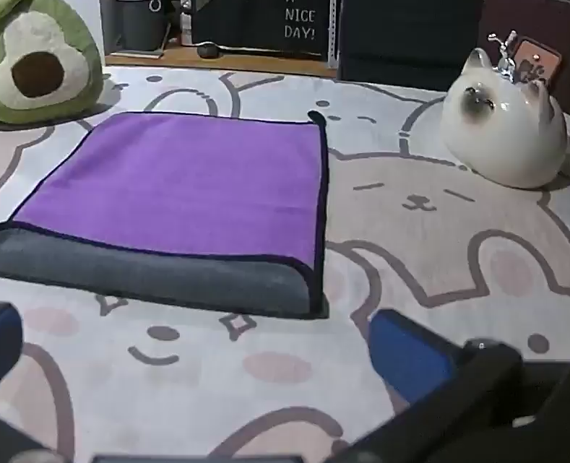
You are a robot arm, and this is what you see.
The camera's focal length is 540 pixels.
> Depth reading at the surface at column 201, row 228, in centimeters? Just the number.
48.6
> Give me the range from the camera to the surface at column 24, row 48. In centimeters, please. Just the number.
60.6
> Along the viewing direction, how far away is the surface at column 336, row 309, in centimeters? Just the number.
42.3
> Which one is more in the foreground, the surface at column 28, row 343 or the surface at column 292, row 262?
surface at column 28, row 343
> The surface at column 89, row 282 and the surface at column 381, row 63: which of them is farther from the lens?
surface at column 381, row 63
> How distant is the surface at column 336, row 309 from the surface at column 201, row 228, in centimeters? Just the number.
14.8
